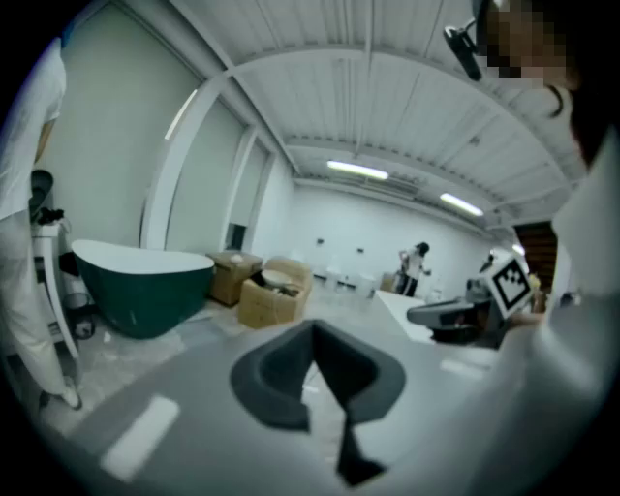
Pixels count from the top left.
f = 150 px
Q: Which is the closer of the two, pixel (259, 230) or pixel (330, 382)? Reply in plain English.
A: Pixel (330, 382) is nearer the lens.
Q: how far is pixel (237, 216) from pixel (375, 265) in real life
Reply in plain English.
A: I get 3.39 m.
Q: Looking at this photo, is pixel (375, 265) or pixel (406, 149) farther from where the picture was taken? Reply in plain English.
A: Pixel (375, 265) lies farther out.
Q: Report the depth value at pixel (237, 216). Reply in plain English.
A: Its depth is about 2.27 m.
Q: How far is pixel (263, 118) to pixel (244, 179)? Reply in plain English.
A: About 1.08 m, straight-line.
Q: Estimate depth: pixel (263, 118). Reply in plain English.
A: Estimated at 1.87 m.
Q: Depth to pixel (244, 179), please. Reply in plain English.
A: 2.19 m from the camera.
